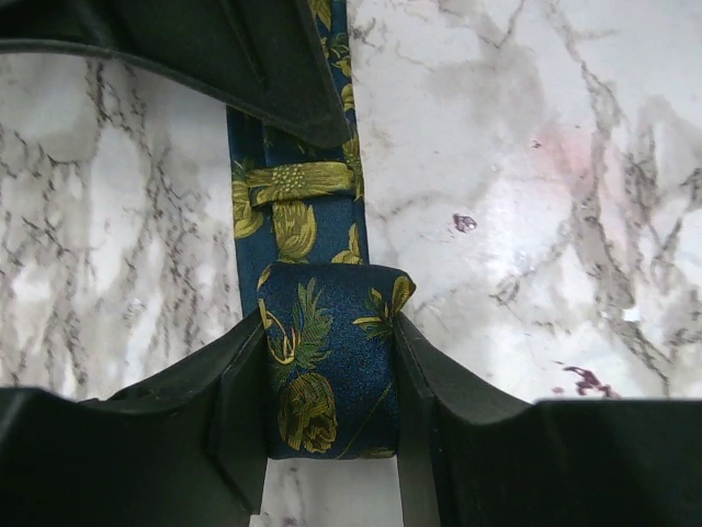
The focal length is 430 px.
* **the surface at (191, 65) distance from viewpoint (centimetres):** 14.0
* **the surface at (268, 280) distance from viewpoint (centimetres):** 12.6
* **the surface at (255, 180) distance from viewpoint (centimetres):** 17.3
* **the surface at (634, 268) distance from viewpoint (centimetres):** 17.7
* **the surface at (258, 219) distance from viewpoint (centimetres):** 17.3
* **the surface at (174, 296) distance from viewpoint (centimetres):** 17.6
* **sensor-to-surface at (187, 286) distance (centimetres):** 17.7
